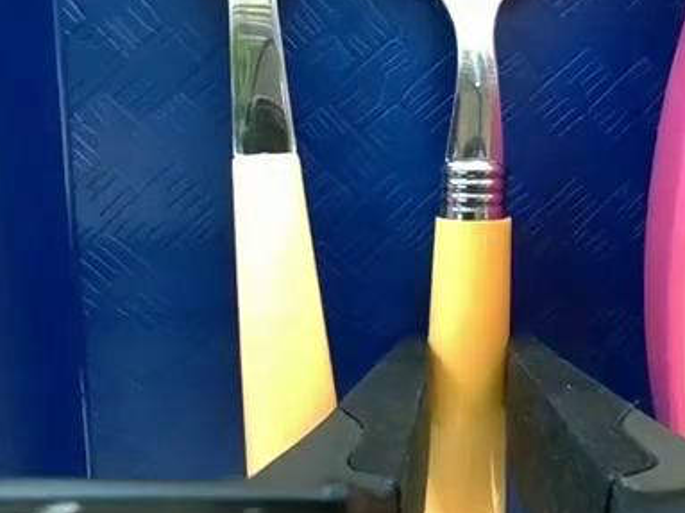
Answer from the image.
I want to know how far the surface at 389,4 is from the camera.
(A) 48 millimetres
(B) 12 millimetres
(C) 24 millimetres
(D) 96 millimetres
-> (D) 96 millimetres
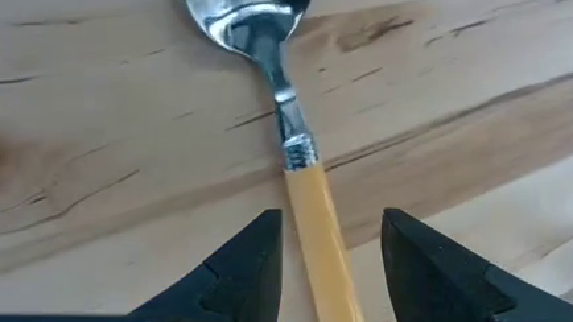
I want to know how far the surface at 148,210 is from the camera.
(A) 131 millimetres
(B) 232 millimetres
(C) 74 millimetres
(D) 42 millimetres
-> (A) 131 millimetres
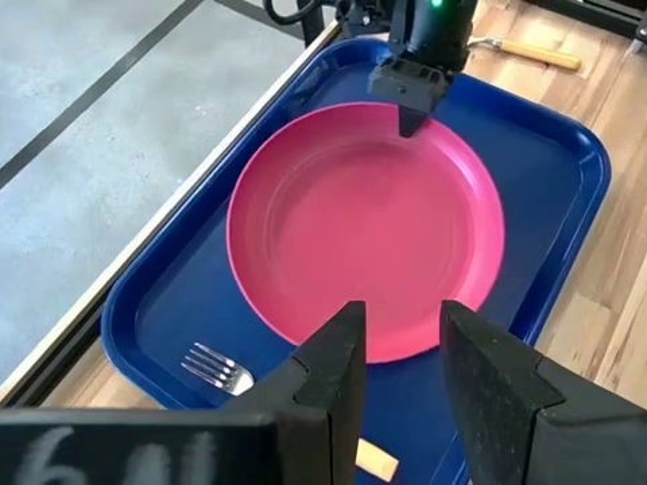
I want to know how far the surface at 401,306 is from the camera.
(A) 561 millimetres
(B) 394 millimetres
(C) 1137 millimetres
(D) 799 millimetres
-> (B) 394 millimetres
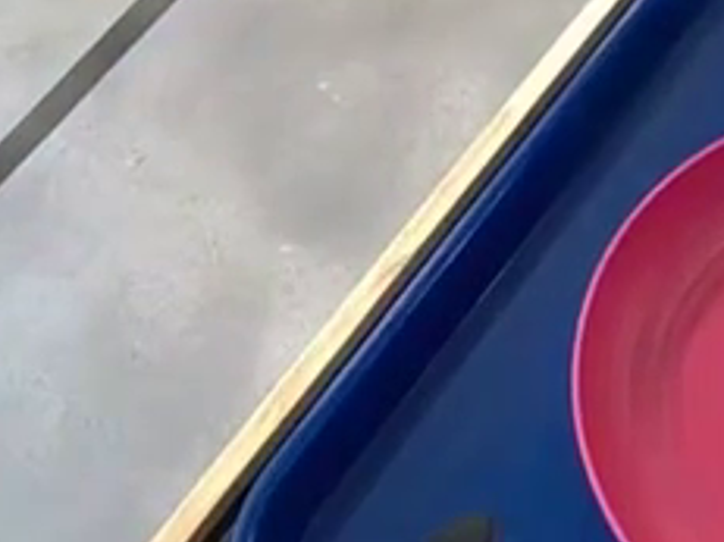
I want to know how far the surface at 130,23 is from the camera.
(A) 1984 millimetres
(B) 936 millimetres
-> (A) 1984 millimetres
